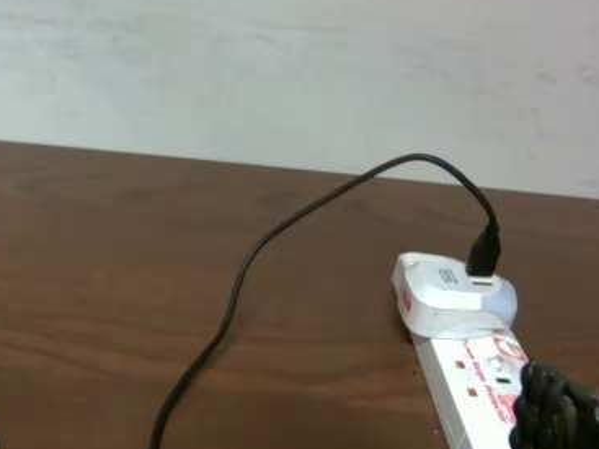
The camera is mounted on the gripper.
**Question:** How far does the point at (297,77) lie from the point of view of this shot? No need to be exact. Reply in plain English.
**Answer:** The camera is separated from the point at (297,77) by 58 centimeters.

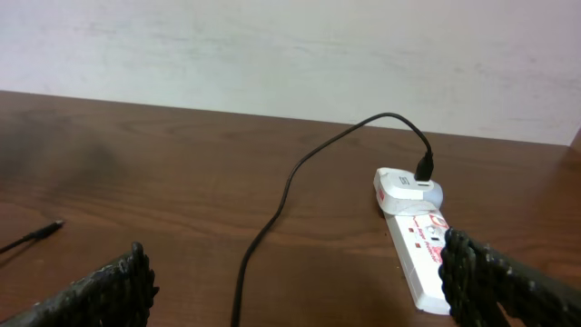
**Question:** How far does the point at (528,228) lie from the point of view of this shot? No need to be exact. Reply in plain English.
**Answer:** The camera is separated from the point at (528,228) by 38 centimeters.

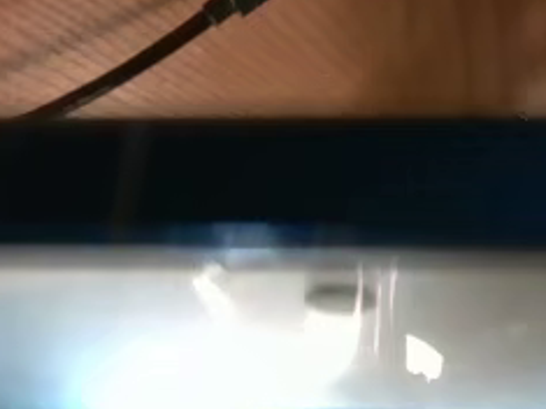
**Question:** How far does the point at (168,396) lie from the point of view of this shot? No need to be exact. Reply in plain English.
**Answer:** The camera is separated from the point at (168,396) by 6 centimeters.

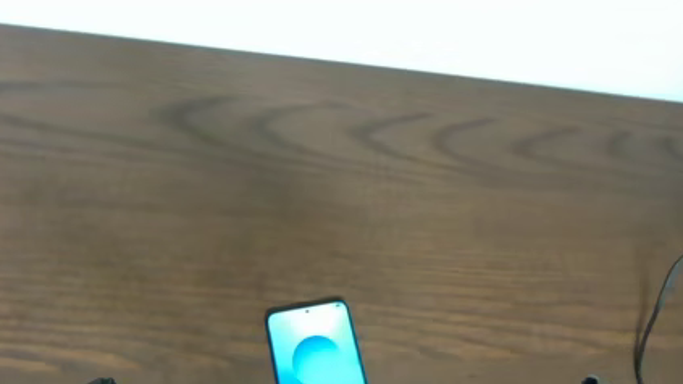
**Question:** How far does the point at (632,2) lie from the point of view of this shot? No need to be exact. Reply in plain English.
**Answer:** The camera is separated from the point at (632,2) by 58 centimeters.

